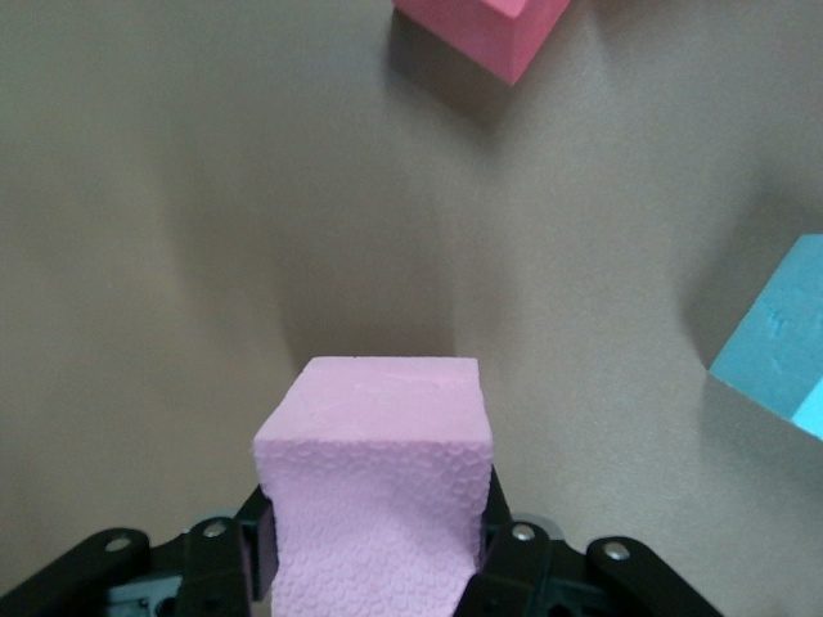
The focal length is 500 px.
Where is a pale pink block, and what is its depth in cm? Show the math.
Pixel: (373, 453)
Opposite edges: (262, 487), (488, 487)
Size in the image = 488 - 262 = 226 px
Actual size: about 5.7 cm
Distance = focal length * actual size / size in the image = 500 * 5.7 / 226 = 12.6 cm
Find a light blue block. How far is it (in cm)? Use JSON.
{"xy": [769, 360], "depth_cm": 16.3}
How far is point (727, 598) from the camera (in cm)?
20.5
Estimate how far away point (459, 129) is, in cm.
20.1
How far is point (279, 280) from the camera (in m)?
0.222
